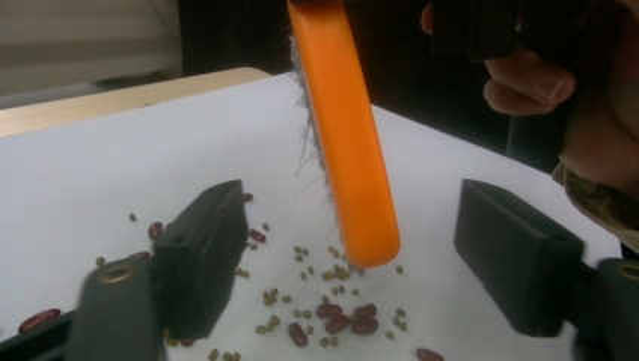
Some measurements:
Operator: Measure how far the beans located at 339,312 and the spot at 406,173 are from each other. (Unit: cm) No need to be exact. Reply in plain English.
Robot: Approximately 20 centimetres.
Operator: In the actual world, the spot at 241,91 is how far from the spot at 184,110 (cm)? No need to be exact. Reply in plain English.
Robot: Best guess: 10 centimetres.
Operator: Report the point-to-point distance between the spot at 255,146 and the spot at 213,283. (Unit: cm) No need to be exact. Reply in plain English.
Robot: Approximately 29 centimetres.
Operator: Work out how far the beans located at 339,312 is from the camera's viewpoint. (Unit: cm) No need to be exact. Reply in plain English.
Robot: Estimated at 20 centimetres.
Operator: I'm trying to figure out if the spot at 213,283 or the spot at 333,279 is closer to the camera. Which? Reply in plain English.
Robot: It looks like the spot at 213,283 is nearer.
